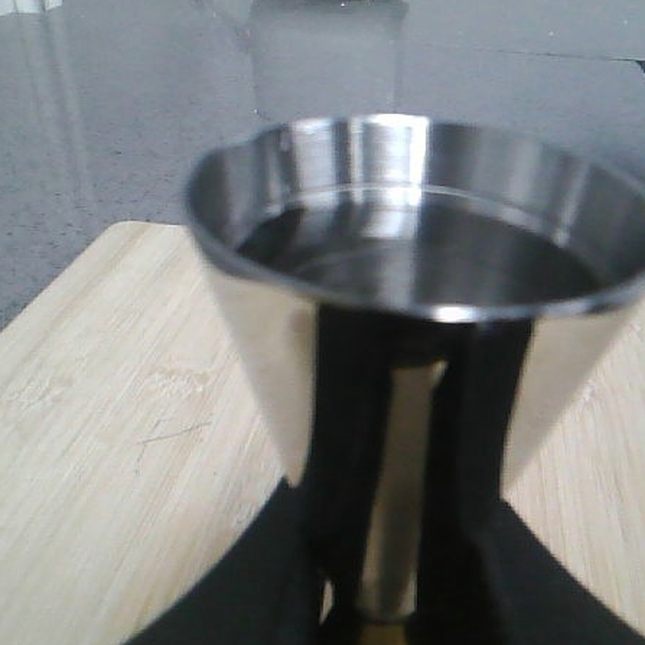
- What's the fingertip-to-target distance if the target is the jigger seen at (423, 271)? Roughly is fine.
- 4 cm
